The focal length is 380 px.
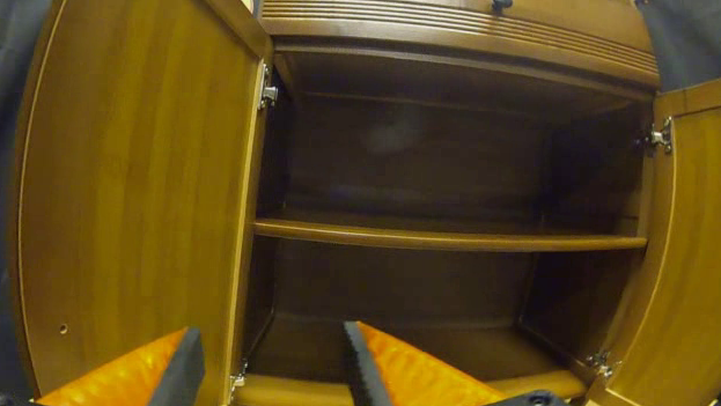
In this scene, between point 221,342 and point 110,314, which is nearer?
point 110,314

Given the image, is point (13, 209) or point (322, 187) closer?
point (13, 209)

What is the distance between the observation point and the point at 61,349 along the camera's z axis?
0.114m

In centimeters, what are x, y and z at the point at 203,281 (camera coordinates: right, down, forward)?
(-12.0, 7.4, 26.8)

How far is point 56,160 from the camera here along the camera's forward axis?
0.346 feet

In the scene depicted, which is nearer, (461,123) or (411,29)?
(411,29)

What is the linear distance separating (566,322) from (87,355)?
0.646 meters

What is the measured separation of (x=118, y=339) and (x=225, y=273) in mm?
150

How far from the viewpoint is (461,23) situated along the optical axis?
1.005 ft

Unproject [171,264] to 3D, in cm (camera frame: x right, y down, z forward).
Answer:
(-12.1, 4.9, 21.7)

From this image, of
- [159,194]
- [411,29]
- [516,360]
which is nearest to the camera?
[159,194]

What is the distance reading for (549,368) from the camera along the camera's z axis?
1.614 ft

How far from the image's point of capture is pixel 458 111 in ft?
2.000

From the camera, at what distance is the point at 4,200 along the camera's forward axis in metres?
0.558

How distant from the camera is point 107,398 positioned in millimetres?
74

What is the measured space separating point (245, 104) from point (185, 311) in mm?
205

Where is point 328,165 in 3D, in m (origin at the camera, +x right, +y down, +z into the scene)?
(-0.053, -0.069, 0.607)

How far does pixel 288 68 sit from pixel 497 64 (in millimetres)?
242

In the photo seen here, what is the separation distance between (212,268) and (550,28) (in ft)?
1.359

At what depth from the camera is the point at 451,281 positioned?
662 mm

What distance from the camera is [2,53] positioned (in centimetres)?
47.6

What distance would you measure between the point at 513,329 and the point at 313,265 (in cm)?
42.1

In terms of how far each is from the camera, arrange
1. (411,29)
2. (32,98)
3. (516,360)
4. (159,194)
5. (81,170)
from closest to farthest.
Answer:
(32,98) → (81,170) → (159,194) → (411,29) → (516,360)
